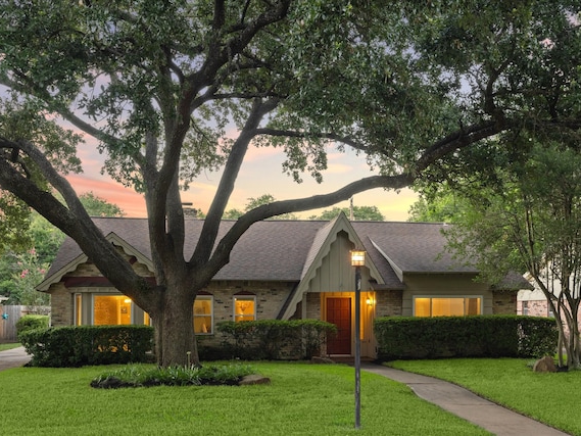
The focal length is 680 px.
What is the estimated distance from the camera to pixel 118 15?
1145cm

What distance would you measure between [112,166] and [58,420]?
7115mm

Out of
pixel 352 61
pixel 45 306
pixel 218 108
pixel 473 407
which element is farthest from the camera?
pixel 45 306

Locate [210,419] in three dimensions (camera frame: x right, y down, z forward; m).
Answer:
(-1.31, 3.32, 11.21)

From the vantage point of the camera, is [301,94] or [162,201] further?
[162,201]

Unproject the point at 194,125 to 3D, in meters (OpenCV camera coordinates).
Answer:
(-2.75, -2.67, 19.49)

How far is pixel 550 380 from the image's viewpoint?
651 inches

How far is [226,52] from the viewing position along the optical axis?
13.0m

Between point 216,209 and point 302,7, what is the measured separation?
299 inches

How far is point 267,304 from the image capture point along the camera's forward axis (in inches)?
937

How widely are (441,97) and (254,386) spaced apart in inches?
287

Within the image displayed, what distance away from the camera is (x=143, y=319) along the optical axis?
76.2ft

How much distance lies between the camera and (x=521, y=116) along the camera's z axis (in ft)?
46.9

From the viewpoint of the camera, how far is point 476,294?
24.1 meters

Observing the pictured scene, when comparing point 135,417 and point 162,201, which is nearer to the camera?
point 135,417

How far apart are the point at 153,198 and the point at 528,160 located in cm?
947

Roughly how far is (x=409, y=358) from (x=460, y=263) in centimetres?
364

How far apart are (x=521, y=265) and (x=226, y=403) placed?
36.1 feet

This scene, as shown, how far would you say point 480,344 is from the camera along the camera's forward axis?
889 inches

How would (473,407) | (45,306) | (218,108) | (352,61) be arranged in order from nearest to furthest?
(352,61)
(473,407)
(218,108)
(45,306)

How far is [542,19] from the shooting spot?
1231 centimetres

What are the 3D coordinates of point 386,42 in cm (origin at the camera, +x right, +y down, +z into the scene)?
(162, -296, 1147)

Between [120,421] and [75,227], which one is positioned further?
[75,227]
